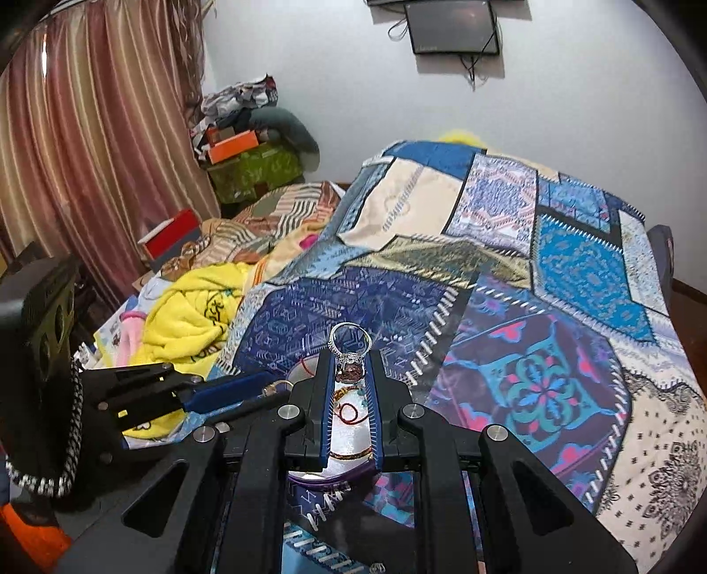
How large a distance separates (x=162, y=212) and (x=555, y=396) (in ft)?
6.40

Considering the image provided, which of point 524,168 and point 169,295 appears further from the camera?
point 524,168

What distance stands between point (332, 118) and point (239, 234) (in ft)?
3.25

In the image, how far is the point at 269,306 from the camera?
0.31 meters

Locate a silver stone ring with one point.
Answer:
(350, 349)

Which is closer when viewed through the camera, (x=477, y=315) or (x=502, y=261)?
(x=477, y=315)

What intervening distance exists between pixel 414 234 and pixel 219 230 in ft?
2.32

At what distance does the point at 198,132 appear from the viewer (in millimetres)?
1441

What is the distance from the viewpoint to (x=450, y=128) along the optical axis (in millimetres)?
1090

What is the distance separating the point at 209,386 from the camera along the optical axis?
13.5cm

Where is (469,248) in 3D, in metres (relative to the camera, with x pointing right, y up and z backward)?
(0.184, 0.063, -0.370)

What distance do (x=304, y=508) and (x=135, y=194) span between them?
6.045ft

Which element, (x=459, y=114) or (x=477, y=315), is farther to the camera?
(x=459, y=114)

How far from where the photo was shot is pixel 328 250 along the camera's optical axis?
40.1cm

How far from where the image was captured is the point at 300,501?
15.1 cm

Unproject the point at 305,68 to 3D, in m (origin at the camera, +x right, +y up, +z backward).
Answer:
(-0.228, 1.293, -1.172)

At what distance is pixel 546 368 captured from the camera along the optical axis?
0.582 ft

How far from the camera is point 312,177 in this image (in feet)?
5.65
